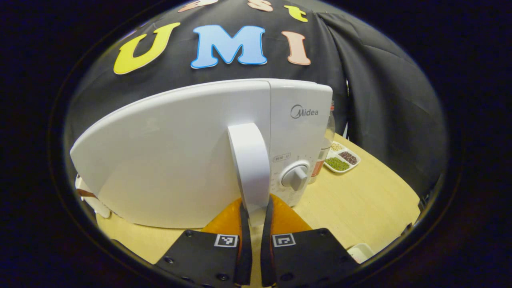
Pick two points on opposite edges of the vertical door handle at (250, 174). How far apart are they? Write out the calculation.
True size ≈ 2.3 cm
Opposite edges: (237, 177), (269, 170)
Apparent size = √((269 - 237)² + (177 - 170)²) = 33 px
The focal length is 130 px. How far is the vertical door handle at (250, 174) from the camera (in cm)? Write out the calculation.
Depth = focal length × true size / apparent size = 130 × 2.3 / 33 = 9.1 cm
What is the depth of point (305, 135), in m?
0.127
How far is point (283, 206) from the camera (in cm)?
11.0
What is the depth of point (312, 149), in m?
0.143
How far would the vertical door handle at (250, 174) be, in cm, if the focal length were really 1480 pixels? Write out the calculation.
Depth = focal length × true size / apparent size = 1480 × 2.3 / 33 = 103.2 cm
